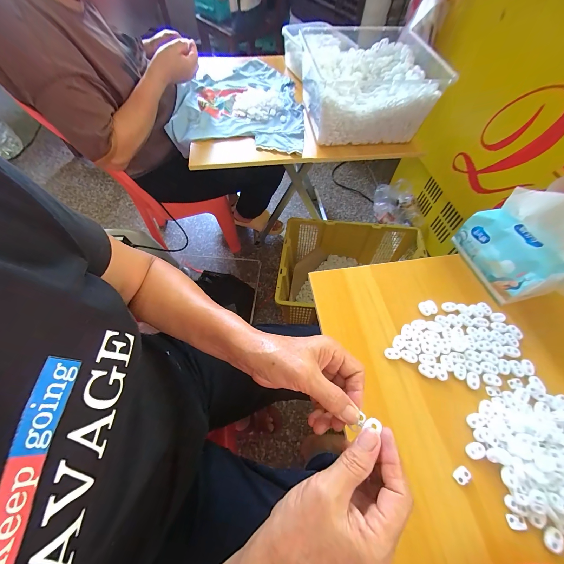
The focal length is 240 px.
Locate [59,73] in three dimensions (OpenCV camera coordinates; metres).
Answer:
(-0.412, -0.387, 0.447)

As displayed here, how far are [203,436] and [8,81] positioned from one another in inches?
30.09

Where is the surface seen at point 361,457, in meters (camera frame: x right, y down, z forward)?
(0.066, 0.145, 0.200)

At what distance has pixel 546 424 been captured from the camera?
0.991 ft

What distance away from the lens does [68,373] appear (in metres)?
0.168

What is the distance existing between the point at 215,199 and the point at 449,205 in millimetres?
855

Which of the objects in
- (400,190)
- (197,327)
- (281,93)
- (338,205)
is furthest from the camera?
(338,205)

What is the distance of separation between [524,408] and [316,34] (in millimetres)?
1007

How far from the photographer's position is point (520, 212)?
14.37 inches

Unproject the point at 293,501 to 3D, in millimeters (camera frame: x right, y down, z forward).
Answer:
(9, 170, 187)

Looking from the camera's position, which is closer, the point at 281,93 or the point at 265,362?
the point at 265,362

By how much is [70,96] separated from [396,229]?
2.985 ft

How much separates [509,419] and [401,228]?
664 mm

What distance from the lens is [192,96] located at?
2.268 ft

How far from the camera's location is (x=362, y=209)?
1.205 meters

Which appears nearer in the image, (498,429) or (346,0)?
(498,429)

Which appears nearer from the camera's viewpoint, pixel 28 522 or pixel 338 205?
pixel 28 522

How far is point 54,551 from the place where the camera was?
0.463 ft

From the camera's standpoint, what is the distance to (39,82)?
1.453ft

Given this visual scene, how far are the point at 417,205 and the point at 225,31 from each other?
1433 mm

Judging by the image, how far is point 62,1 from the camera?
1.575ft

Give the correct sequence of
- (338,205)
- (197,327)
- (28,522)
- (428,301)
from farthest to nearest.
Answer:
(338,205) > (428,301) > (197,327) > (28,522)

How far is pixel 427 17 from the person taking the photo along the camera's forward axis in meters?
0.758
